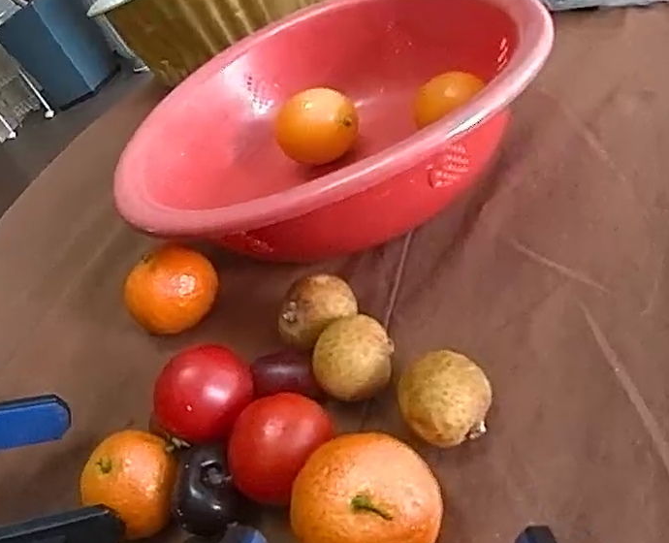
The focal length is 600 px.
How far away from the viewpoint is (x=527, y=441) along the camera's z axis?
0.156m

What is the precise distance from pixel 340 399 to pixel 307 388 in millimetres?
14

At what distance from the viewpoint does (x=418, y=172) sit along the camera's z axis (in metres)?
0.192

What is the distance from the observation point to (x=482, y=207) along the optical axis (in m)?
0.232

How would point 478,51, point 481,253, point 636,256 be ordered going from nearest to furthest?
point 636,256 → point 481,253 → point 478,51

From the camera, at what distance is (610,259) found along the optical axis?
190 millimetres

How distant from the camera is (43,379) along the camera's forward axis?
0.272 m

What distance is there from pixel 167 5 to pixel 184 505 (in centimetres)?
34.2

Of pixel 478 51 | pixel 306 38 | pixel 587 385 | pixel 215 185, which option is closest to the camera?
pixel 587 385

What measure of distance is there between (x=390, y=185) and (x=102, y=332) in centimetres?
16.7

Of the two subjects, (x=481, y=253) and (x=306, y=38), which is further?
(x=306, y=38)

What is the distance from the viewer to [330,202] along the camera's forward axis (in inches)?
6.86

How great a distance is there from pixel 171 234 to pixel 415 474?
0.377 feet

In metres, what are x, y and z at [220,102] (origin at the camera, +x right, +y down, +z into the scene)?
(-0.061, -0.092, 0.307)

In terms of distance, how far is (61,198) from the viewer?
1.405 ft

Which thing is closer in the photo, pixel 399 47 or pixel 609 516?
pixel 609 516

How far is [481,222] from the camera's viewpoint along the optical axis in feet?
0.739

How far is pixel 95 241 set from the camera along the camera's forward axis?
13.63 inches

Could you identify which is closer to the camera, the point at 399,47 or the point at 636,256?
the point at 636,256

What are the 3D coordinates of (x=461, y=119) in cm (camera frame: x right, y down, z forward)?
(3.6, -4.6, 17.1)

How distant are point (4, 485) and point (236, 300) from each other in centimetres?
14.0

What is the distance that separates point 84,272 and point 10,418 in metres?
0.140

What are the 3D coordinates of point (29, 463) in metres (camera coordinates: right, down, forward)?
(-0.141, 0.080, 0.235)
